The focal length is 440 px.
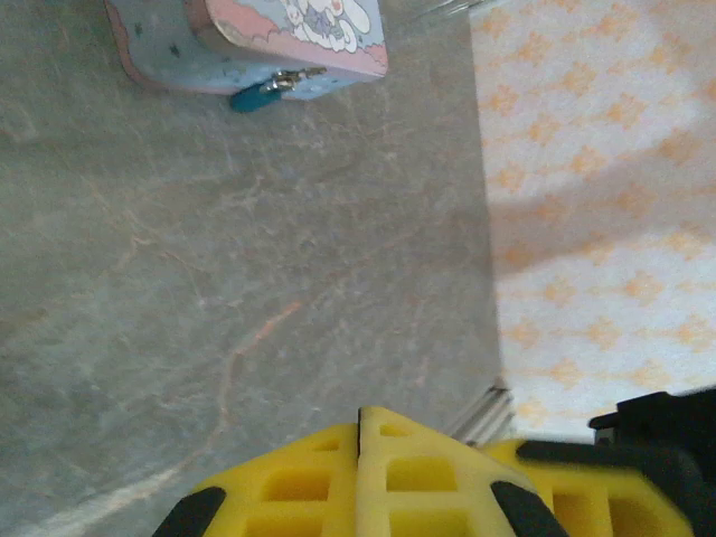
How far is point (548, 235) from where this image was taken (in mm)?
764

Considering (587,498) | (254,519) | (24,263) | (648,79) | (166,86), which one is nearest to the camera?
(254,519)

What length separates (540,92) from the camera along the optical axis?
0.762 meters

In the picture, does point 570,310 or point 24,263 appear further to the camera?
point 570,310

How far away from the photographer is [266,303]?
311 millimetres

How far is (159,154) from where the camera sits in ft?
0.817

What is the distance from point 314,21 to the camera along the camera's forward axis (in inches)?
10.10

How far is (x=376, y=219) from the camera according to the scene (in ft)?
1.470

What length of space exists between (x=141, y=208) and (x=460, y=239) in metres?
0.493

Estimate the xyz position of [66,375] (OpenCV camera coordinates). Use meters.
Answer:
(-0.132, 0.049, 0.201)

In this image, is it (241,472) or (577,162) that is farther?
(577,162)

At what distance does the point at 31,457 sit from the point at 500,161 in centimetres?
79.2

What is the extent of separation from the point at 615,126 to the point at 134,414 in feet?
2.554

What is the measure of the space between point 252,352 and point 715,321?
0.695m

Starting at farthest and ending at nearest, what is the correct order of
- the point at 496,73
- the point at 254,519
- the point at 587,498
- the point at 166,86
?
the point at 496,73, the point at 166,86, the point at 587,498, the point at 254,519

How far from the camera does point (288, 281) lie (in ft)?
1.086

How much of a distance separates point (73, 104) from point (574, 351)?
0.777 m

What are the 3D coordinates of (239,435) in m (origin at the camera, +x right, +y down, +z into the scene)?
(-0.073, 0.107, 0.283)

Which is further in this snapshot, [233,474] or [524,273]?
[524,273]

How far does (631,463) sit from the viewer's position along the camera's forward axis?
98 millimetres

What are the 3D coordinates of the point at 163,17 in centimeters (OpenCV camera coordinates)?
(-8.9, -12.0, 20.7)

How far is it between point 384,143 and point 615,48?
496 mm

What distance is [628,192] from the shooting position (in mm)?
696
